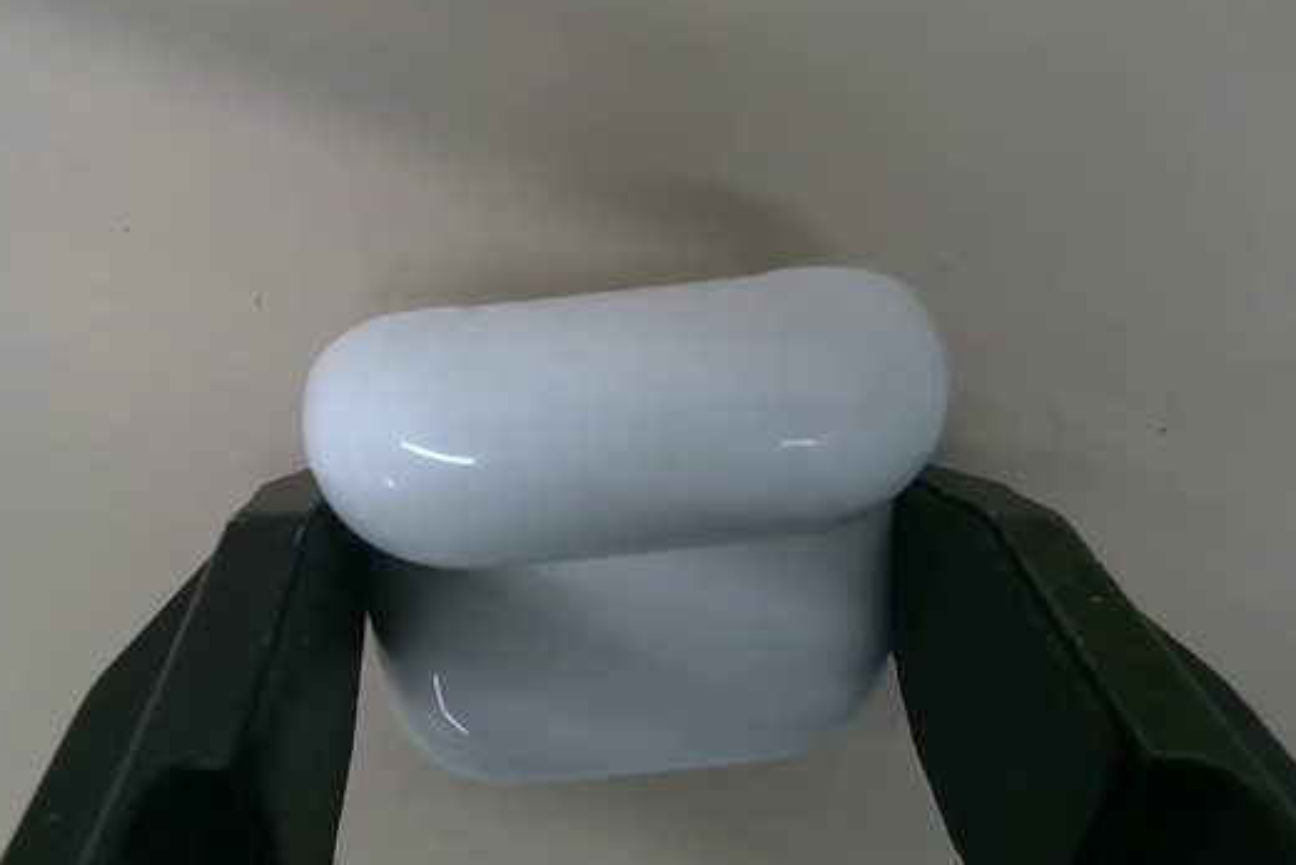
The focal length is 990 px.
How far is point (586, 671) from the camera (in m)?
0.090
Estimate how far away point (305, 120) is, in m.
0.095
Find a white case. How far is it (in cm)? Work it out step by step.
Position in the image: (629, 507)
Edge pixels: (370, 559), (893, 502)
Apparent size = sqrt((893 - 370)**2 + (559 - 502)**2) = 526 px
Physical size ~ 4.5 cm
Distance from the camera = focal length * physical size / apparent size = 990 * 4.5 / 526 = 8.5 cm
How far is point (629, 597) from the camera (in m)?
0.087
